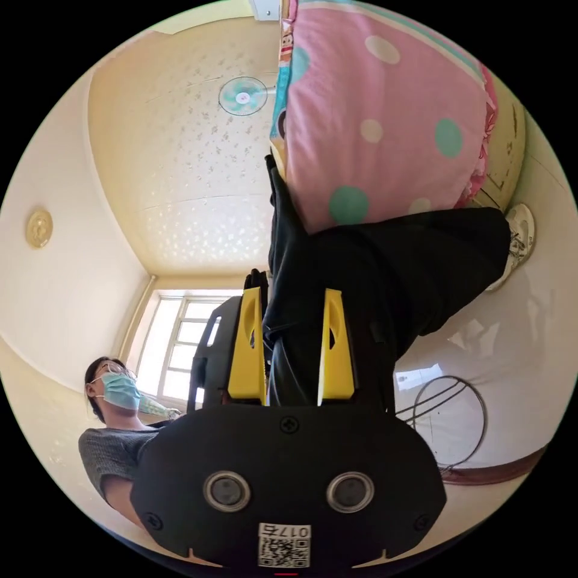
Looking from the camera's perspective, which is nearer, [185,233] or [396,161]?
[396,161]

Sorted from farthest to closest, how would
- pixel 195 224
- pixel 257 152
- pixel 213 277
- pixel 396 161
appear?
pixel 213 277
pixel 195 224
pixel 257 152
pixel 396 161

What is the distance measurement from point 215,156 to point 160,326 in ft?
8.90

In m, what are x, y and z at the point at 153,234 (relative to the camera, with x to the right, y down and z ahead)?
(-2.015, -0.909, 1.916)

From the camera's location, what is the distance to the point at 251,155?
1.29m

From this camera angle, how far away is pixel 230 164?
1.35 m

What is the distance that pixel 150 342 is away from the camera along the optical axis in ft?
7.31

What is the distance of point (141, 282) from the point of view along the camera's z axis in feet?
7.82

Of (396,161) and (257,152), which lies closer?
(396,161)

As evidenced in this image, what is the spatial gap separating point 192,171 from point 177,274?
1891mm

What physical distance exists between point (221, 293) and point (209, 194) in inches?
61.51

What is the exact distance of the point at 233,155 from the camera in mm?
1272

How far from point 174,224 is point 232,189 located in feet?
3.27

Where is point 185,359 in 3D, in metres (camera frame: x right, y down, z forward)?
(-1.536, 0.943, 2.107)

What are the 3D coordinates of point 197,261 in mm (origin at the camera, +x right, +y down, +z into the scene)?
(-1479, -547, 2424)

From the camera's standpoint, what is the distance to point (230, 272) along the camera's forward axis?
8.701 feet

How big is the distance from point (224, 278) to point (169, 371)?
173.2cm

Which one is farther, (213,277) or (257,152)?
(213,277)

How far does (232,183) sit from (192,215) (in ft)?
2.26

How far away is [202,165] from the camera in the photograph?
1307 mm

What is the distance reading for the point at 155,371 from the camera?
1.96 meters

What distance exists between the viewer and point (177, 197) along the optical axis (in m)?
1.55

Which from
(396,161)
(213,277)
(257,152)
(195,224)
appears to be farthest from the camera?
(213,277)
